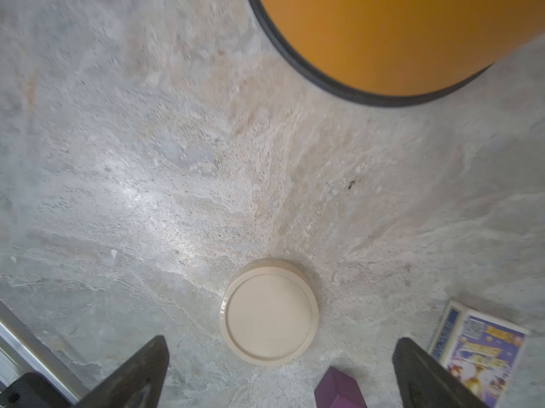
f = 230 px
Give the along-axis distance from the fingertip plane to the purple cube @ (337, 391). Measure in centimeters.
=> 4.5 cm from the fingertips.
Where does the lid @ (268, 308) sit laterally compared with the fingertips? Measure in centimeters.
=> Should be 1.1 cm left.
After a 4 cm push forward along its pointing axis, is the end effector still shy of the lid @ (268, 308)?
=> Yes.
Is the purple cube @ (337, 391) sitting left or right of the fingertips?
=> Easy: right.
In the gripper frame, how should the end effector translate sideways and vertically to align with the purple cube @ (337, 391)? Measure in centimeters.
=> It's 4.5 cm right and 11.5 cm down in the gripper's frame.
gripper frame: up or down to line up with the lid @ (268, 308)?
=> In the gripper's own frame, the vertical direction toward the lid @ (268, 308) is down.
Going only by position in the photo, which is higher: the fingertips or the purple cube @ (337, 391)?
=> In the photo, the fingertips appear higher than the purple cube @ (337, 391).
